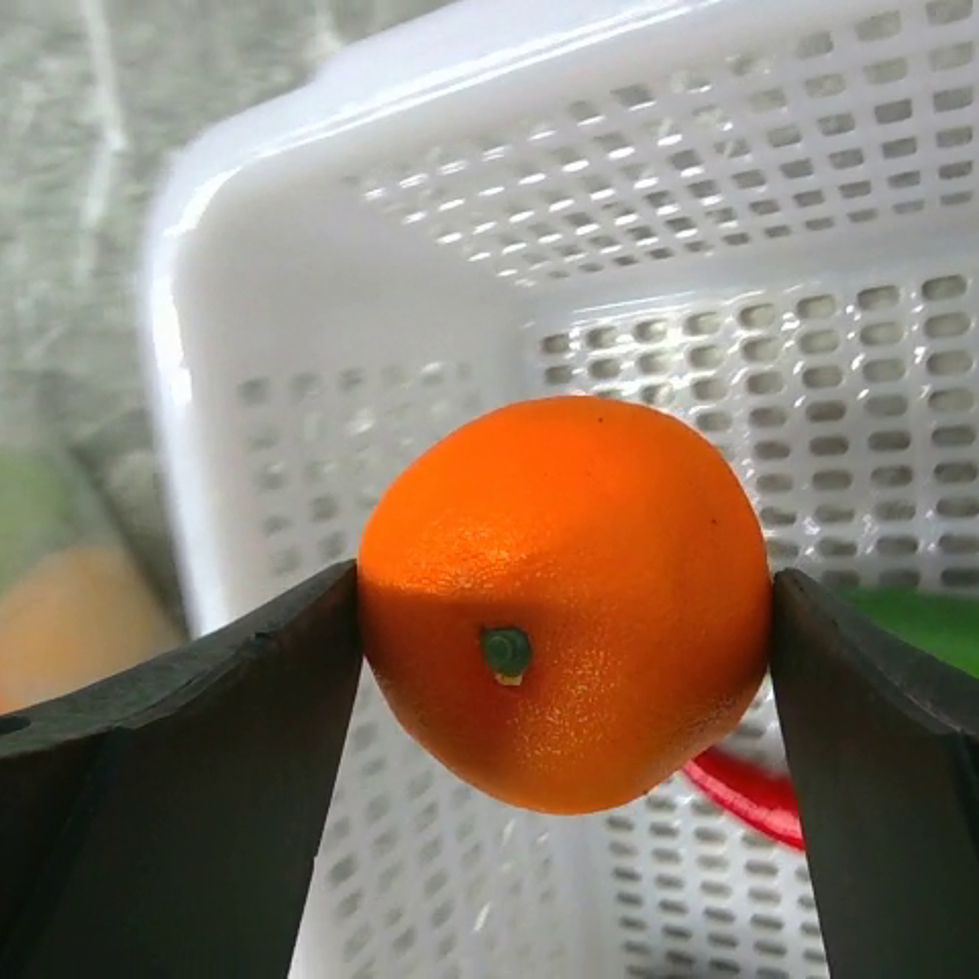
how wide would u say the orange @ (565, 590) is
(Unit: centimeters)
about 6.8cm
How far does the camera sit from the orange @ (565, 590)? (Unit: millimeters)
about 117mm
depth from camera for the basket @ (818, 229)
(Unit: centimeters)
about 20.0cm
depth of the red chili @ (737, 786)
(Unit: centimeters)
about 23.3cm
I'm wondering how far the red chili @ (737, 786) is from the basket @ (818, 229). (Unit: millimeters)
about 156mm
